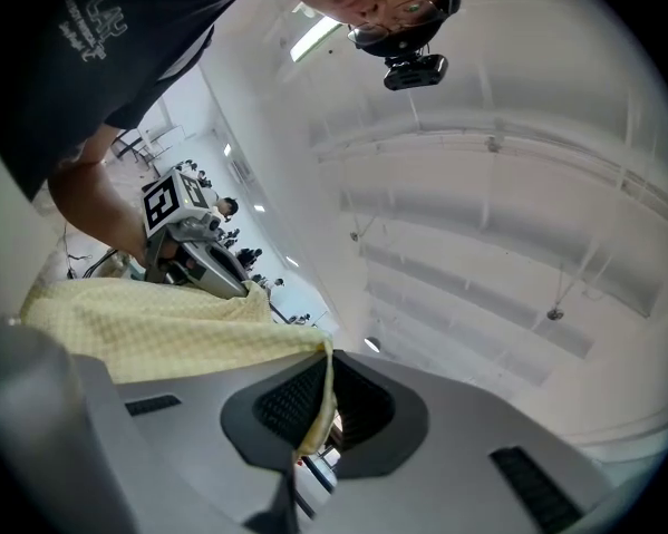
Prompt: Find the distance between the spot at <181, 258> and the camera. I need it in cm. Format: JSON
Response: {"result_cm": 17.3}

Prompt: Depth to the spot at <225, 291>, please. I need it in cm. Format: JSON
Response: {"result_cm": 19.0}

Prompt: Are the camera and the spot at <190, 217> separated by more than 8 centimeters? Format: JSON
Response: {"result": true}

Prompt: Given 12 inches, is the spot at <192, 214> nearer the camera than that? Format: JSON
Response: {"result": true}

